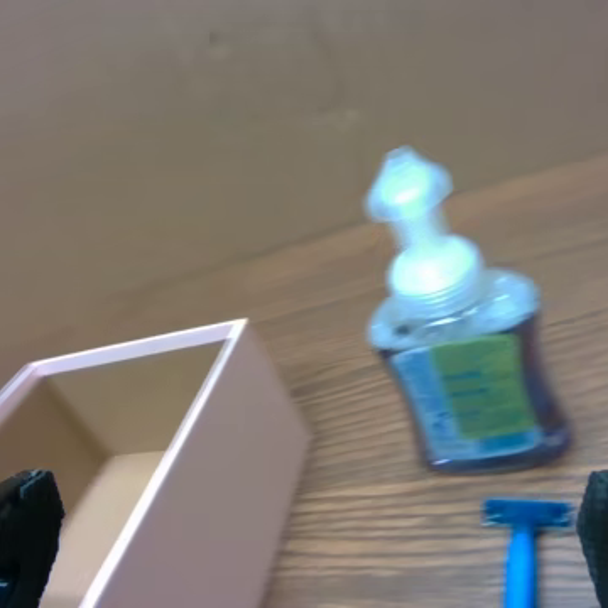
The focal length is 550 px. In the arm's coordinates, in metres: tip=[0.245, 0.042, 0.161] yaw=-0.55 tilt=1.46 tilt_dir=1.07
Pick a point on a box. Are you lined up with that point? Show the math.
Box: at (157, 419)
Where the gripper would land if it went straight down: below the image
Offset right in the image ≈ -0.184 m
Offset up in the image ≈ 0.232 m
Image right, in the arm's axes = (cos(yaw), sin(yaw)) = (cos(-0.55), sin(-0.55)) = (0.853, -0.523)
Image up, in the arm's axes = (-sin(yaw), cos(yaw)) = (0.523, 0.853)
Move = offset right × image right + offset up × image up = -0.184 × (0.853, -0.523) + 0.232 × (0.523, 0.853) = (-0.036, 0.294) m
Goal = tip + move = (0.245, 0.042) + (-0.036, 0.294) = (0.209, 0.336) m
Distance to move = √((-0.036)² + 0.294²) = 0.296 m
Lined up (within 0.02 m)? 0.296 ≥ 0.02, so no
